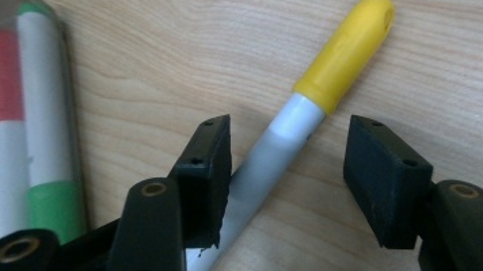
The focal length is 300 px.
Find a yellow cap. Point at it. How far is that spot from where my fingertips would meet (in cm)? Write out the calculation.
Where the fingertips would meet: at (283, 144), depth ≈ 11.2 cm
Yellow cap: at (323, 84), depth ≈ 10.1 cm
Ahead = object depth - fingertip depth = 10.1 - 11.2 = -1.1 cm
Right of the fingertips ≈ 1.3 cm
Down from the fingertips ≈ -2.1 cm
Straight-line distance = √(ahead² + right² + down²) = √((-1.1)² + 1.3² + (-2.1)²) = 2.7 cm
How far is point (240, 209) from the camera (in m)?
0.10
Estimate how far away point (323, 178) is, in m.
0.11
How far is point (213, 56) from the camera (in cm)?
13.0
